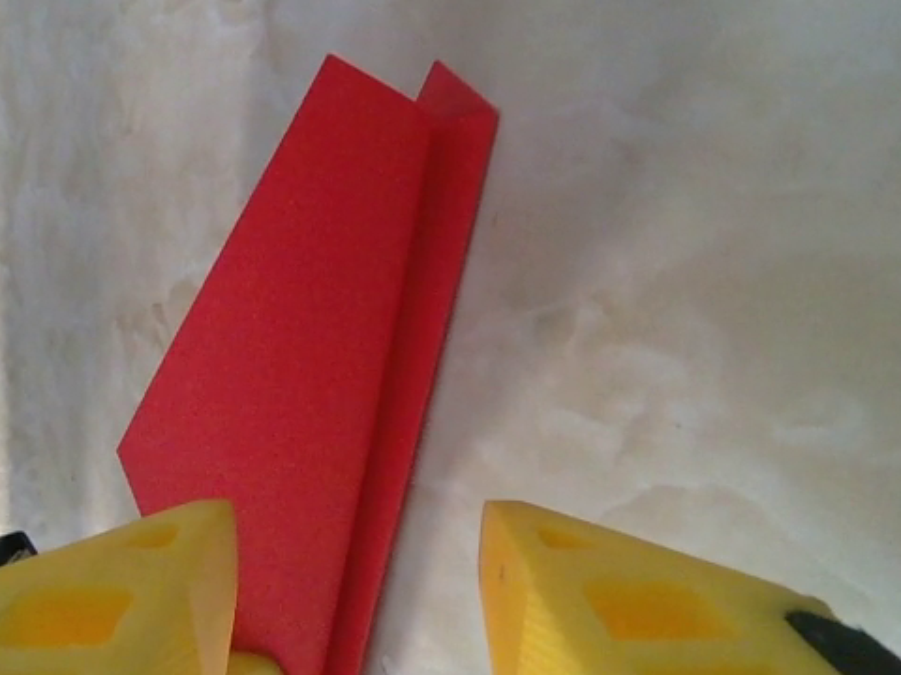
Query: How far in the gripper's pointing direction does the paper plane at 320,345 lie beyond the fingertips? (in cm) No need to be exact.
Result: 6
